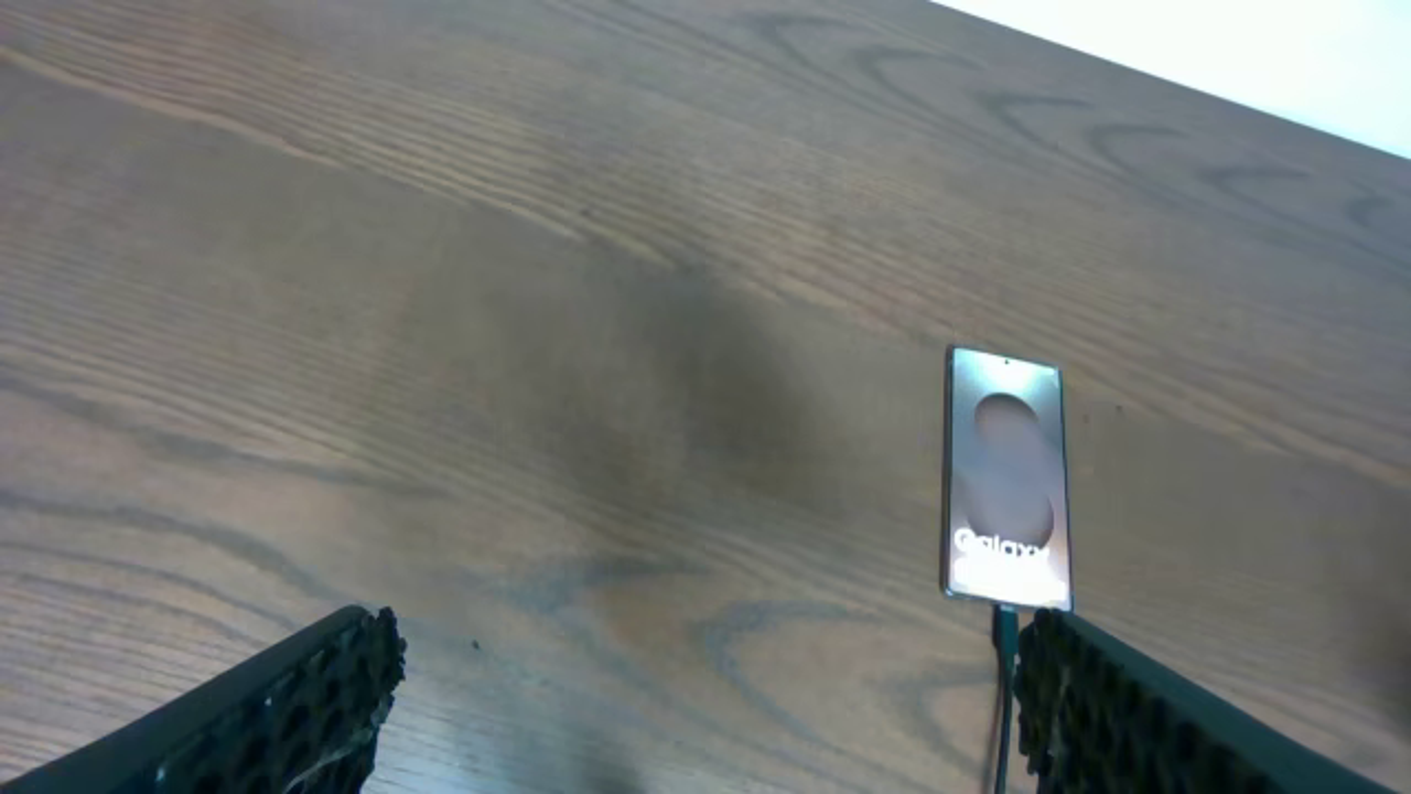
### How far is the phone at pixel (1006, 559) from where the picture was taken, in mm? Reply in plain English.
The camera is separated from the phone at pixel (1006, 559) by 417 millimeters.

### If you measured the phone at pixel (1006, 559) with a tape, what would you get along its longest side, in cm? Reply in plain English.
At full length, the phone at pixel (1006, 559) measures close to 15.8 centimeters.

